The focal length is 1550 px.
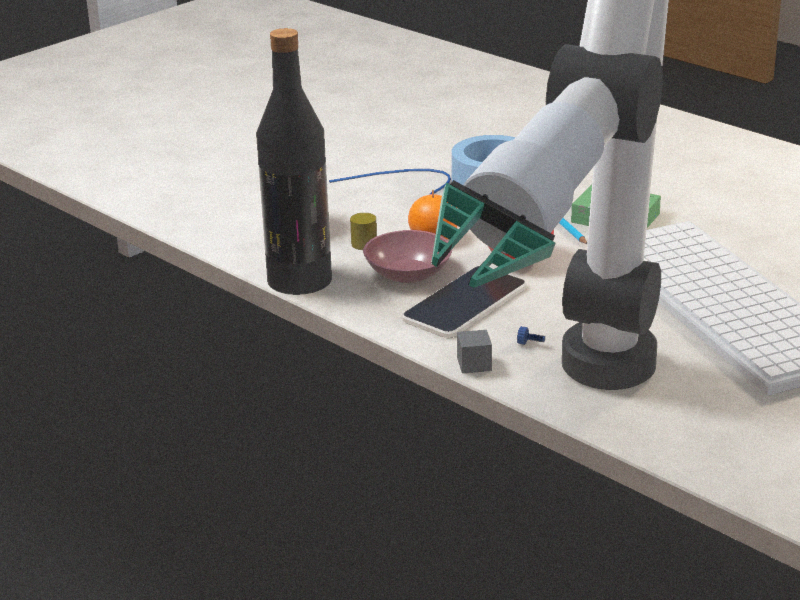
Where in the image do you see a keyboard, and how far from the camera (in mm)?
(728, 305), 1702 mm

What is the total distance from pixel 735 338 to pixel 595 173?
10.08 inches

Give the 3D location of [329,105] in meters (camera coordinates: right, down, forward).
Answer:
(-0.104, -0.287, 2.290)

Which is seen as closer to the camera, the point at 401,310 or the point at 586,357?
the point at 586,357

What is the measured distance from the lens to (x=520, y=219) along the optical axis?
1205mm

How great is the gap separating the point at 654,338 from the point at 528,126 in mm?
422

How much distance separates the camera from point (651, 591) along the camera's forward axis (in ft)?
7.866

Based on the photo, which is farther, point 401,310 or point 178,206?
point 178,206

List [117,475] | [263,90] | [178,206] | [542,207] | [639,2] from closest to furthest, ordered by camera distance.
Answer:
1. [542,207]
2. [639,2]
3. [178,206]
4. [263,90]
5. [117,475]

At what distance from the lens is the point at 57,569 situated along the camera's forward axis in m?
2.482

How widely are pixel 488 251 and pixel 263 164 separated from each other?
0.310 meters

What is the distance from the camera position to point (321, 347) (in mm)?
3069

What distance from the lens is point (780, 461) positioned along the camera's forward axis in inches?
57.96

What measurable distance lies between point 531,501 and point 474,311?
953 millimetres

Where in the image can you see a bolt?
(526, 336)

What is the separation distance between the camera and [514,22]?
186.61 inches

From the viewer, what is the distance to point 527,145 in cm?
122.1

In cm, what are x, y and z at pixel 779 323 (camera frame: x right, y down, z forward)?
(40.7, 2.5, 166.5)

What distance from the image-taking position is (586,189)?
195.0 centimetres
